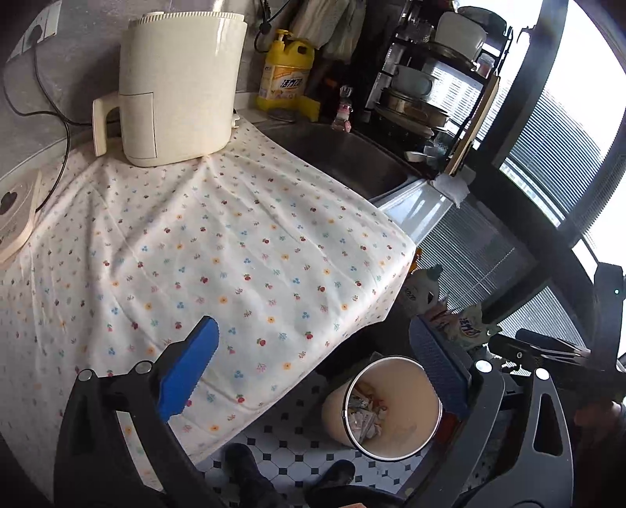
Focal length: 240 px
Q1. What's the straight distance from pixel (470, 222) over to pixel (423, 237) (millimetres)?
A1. Approximately 519 mm.

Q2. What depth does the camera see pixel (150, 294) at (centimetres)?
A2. Approximately 19.9 cm.

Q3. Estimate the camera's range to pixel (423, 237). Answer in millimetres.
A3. Approximately 387 mm.

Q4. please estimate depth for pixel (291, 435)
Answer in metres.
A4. Approximately 0.829 m.

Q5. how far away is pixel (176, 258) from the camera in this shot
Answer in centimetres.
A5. Approximately 23.5 cm.

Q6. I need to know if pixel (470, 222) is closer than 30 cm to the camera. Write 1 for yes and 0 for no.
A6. 0

